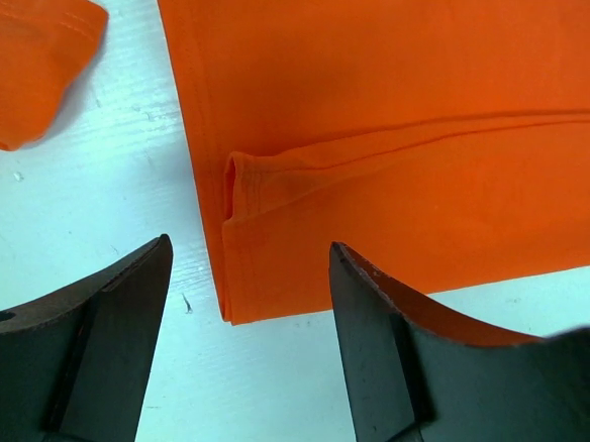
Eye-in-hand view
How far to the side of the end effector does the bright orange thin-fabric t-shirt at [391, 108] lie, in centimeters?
Close to 7.9 centimeters to the right.
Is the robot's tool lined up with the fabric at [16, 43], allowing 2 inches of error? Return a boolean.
False
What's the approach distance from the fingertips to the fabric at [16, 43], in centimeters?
About 9.1 centimeters along the axis.
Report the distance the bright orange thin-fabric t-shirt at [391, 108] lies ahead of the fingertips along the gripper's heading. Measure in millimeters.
111 millimeters along the approach axis.
